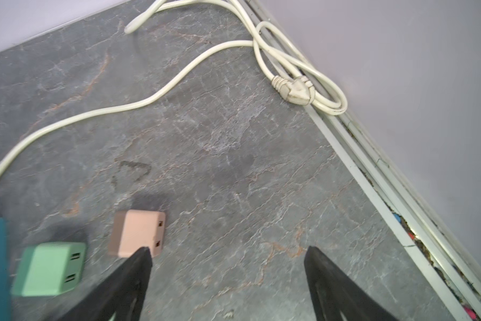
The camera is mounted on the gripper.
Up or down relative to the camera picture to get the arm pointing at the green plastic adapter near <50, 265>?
Down, in the image.
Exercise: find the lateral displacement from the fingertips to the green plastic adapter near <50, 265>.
I'd say 167 mm to the left.
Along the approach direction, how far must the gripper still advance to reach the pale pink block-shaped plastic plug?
About 67 mm along the axis.
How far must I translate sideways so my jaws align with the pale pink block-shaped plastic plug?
It's 86 mm to the left.
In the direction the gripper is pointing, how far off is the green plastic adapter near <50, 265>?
About 50 mm along the axis.
